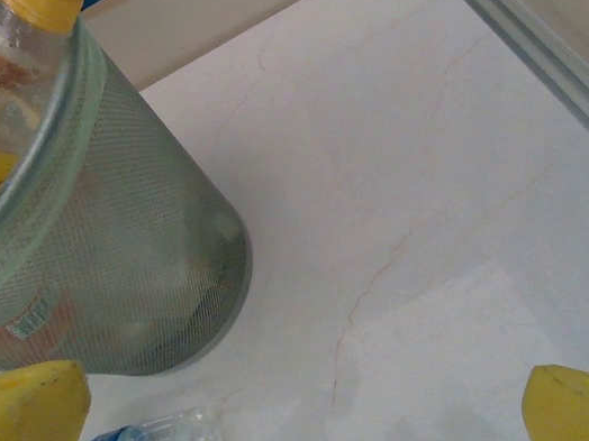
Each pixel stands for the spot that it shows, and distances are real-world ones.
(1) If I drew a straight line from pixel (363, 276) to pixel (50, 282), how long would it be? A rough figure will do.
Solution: Roughly 27 centimeters.
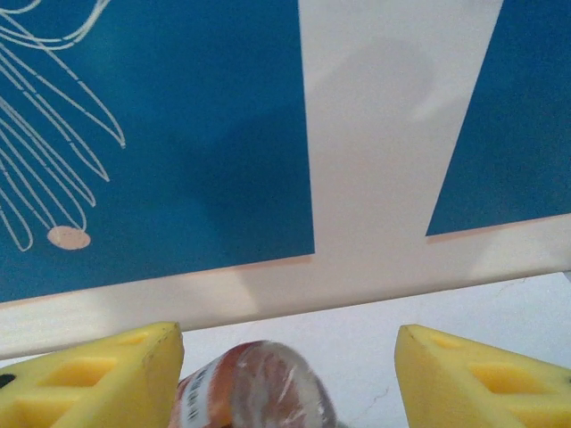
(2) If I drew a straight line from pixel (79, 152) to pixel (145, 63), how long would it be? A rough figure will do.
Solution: Roughly 9 centimeters.
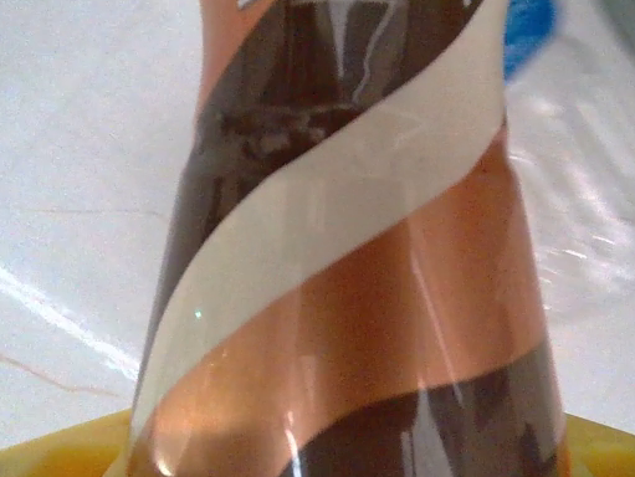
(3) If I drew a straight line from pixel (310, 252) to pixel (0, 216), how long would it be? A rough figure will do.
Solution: Roughly 14 centimeters.
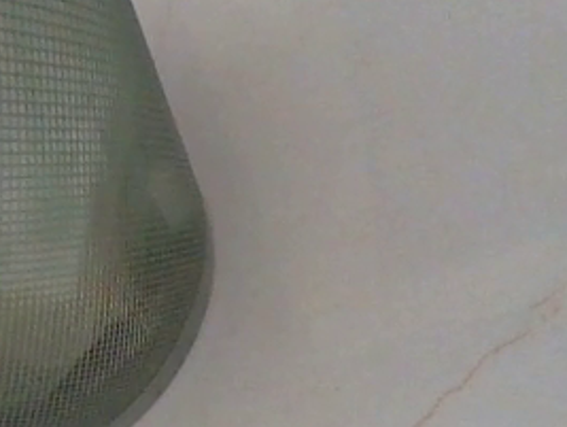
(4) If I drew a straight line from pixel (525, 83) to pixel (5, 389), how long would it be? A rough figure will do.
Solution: Roughly 28 centimeters.
